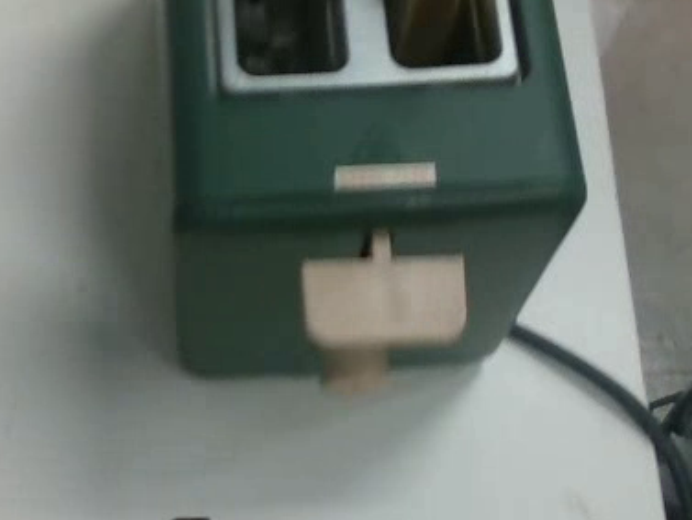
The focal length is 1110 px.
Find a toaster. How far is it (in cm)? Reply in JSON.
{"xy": [373, 169], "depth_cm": 34.9}
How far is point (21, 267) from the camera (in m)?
0.505
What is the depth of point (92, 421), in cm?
48.2
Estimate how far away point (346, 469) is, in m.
0.478
